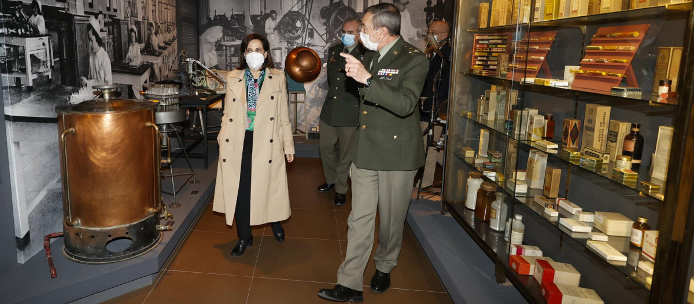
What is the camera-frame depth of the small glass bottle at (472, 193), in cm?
404.3
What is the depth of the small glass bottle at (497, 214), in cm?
351.6
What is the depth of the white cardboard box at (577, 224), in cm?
251.8
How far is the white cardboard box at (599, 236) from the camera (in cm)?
238.1
